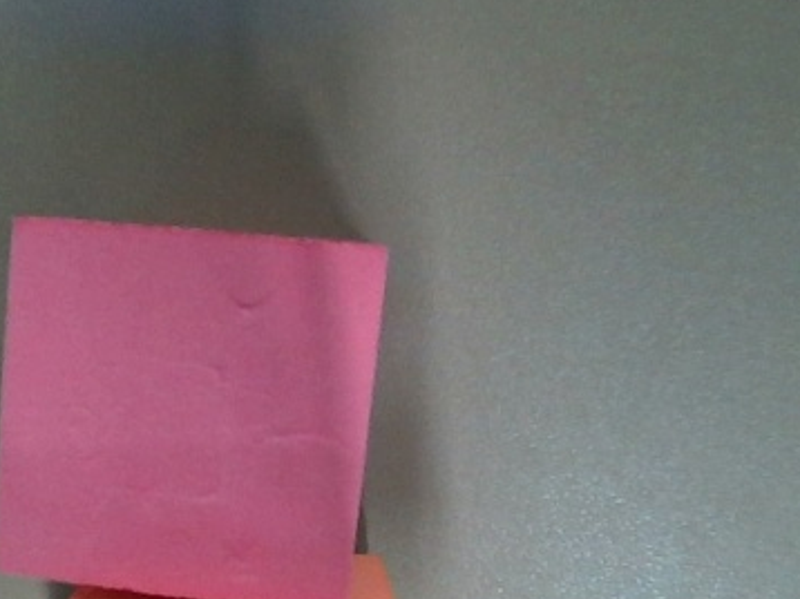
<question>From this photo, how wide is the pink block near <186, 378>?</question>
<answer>2 inches</answer>
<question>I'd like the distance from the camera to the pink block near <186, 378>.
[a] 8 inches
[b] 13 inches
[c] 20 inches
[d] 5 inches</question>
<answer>[d] 5 inches</answer>
